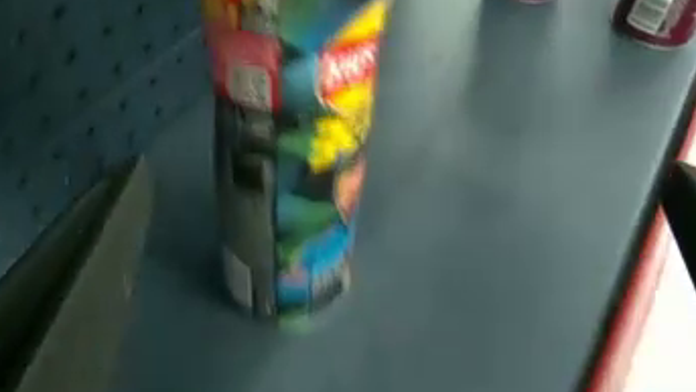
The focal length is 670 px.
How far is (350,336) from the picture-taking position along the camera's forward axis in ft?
1.101

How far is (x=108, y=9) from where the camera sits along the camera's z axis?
1.156ft

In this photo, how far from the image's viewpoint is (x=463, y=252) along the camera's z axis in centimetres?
37.4

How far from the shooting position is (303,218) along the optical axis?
0.281 m

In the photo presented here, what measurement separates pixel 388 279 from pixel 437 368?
0.057 meters

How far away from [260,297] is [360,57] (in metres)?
0.142

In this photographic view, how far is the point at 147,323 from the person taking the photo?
0.336m

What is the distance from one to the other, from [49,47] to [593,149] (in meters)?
0.330

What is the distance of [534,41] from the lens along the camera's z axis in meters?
0.523

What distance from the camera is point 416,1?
553 millimetres

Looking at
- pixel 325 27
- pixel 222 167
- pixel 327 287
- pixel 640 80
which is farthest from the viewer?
pixel 640 80

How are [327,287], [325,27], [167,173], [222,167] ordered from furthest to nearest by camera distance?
[167,173] > [327,287] > [222,167] > [325,27]

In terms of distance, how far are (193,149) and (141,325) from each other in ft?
0.419

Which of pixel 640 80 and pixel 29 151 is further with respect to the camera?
pixel 640 80

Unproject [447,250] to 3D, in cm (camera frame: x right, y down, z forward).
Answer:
(5.6, 3.1, 37.5)

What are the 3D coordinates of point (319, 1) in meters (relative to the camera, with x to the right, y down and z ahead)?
(-0.009, -0.059, 0.204)

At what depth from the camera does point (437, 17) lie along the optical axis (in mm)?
537

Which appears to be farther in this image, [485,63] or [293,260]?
[485,63]

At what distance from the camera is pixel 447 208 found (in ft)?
1.303

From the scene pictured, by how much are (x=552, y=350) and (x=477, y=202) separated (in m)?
0.104

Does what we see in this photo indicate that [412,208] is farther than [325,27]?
Yes

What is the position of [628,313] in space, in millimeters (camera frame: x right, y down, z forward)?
(153, 65, 358)

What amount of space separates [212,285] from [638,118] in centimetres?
31.3
